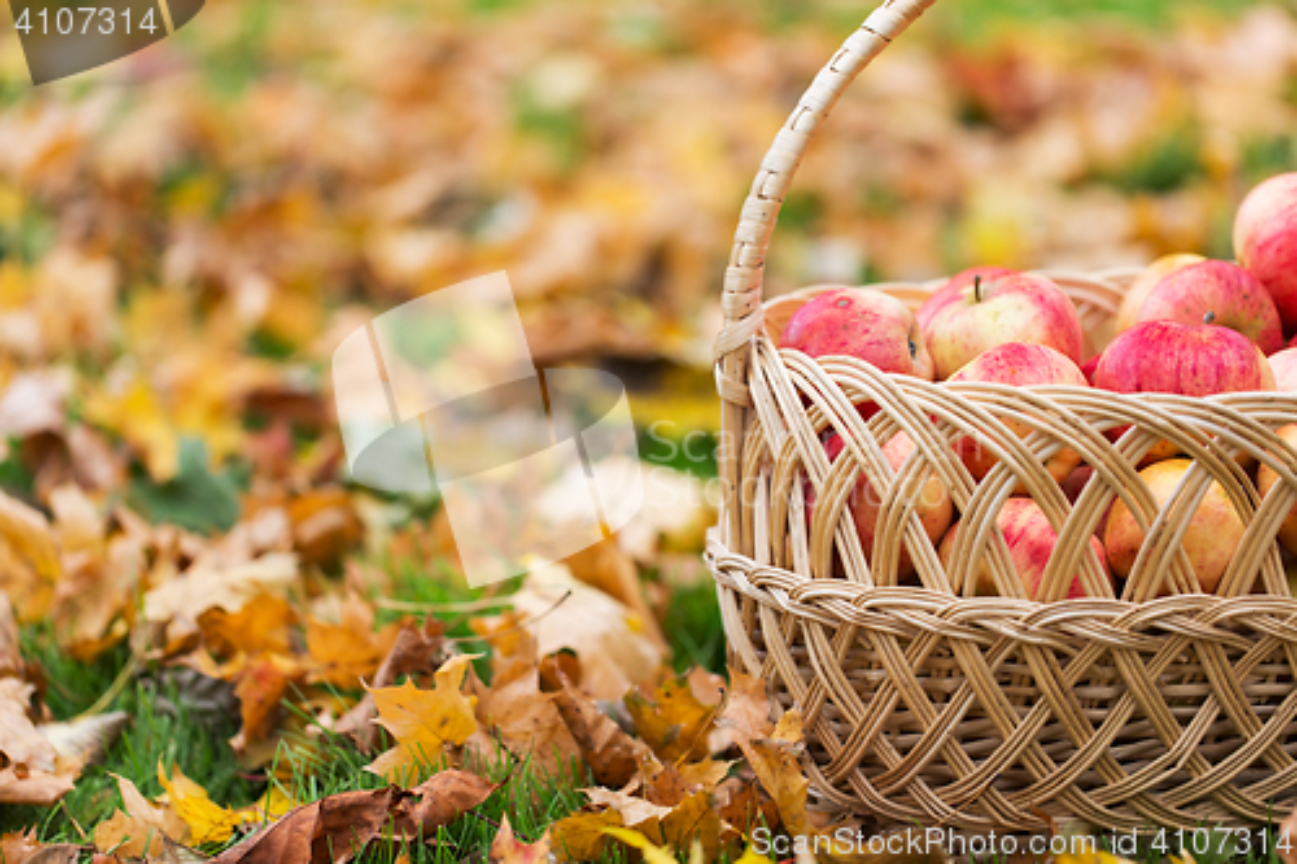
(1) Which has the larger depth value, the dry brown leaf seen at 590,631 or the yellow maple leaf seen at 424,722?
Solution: dry brown leaf
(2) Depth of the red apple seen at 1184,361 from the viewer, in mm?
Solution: 620
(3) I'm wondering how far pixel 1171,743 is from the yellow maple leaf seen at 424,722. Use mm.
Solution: 304
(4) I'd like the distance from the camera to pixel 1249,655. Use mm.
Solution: 589
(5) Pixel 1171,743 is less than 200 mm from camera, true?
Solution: nope
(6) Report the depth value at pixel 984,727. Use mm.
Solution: 611
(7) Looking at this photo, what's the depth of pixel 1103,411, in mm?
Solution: 573
